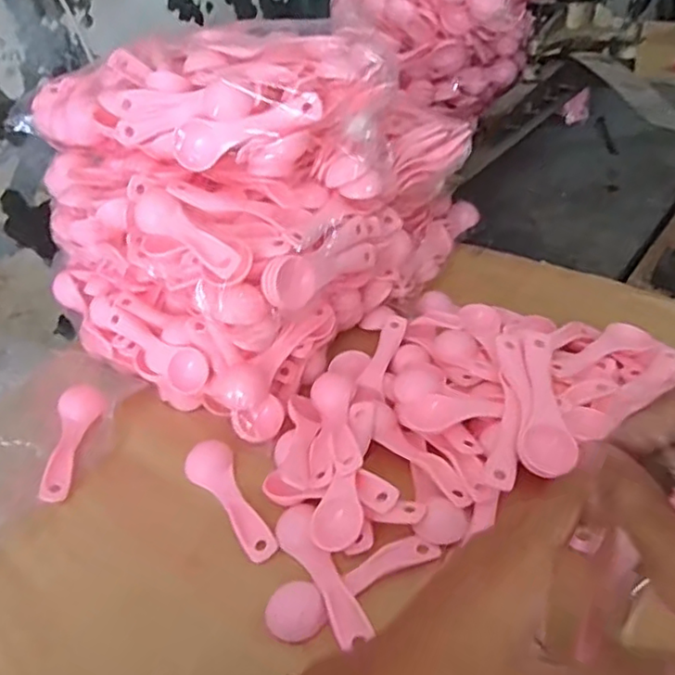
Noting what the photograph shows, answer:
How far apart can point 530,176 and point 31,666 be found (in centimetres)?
74.1

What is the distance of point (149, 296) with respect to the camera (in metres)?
0.54

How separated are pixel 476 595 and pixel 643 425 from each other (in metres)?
0.09

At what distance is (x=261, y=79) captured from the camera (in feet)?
1.48

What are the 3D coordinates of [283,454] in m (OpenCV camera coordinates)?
(-0.039, 0.085, 0.445)

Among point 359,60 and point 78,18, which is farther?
point 78,18

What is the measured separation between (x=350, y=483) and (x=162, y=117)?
0.31 metres

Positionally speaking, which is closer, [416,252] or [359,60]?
[359,60]

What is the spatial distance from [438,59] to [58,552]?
0.64m

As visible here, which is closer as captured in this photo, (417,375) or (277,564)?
(277,564)

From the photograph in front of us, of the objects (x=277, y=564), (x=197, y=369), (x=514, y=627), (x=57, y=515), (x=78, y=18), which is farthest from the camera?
(x=78, y=18)

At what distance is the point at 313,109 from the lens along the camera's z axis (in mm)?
445

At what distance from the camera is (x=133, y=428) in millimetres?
509

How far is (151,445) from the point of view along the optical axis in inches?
19.74

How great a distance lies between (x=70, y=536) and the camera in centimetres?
43.4

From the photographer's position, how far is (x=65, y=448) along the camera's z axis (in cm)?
47.8

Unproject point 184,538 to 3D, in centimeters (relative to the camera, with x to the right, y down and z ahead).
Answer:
(-10.5, 13.9, 42.6)

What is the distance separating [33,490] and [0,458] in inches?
1.44

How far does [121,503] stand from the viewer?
454 mm

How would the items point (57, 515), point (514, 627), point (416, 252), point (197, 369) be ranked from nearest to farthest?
point (514, 627), point (57, 515), point (197, 369), point (416, 252)

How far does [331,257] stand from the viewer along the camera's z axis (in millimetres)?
454

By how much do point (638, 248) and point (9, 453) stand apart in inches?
24.64

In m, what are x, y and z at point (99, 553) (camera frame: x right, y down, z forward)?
(-0.164, 0.148, 0.424)
